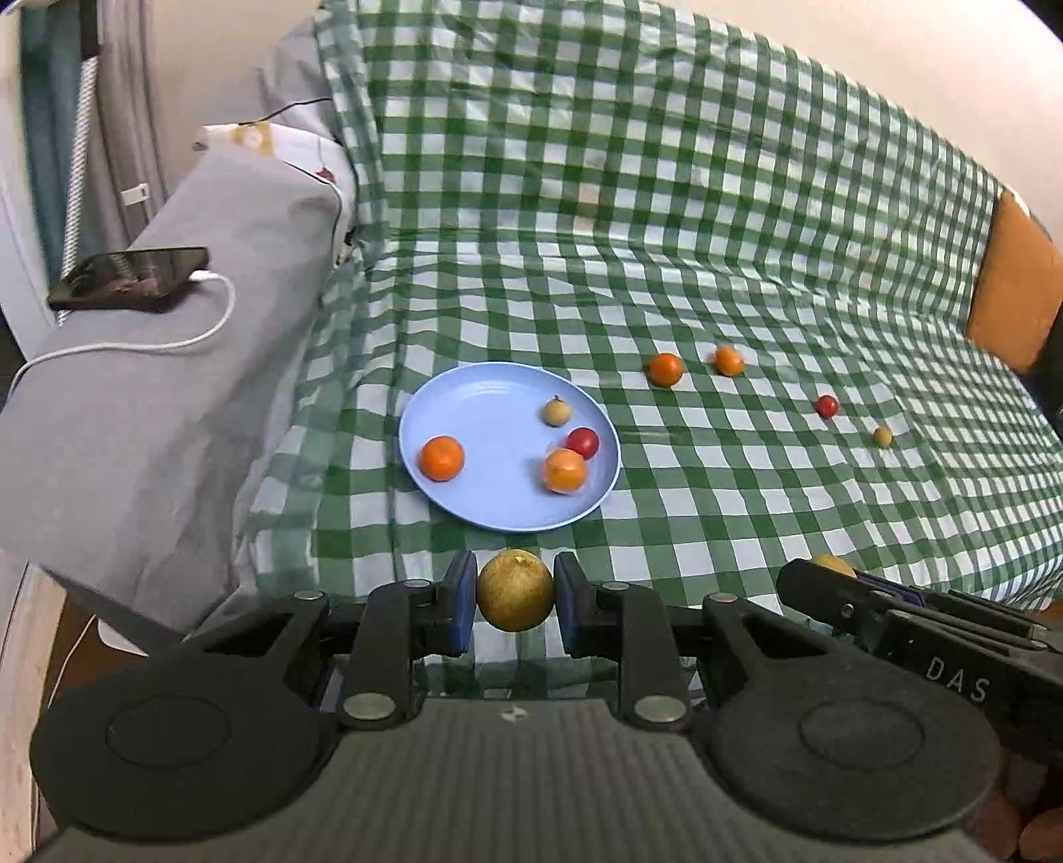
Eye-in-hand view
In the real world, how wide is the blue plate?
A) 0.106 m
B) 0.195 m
B)

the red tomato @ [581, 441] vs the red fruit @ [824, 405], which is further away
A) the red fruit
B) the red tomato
A)

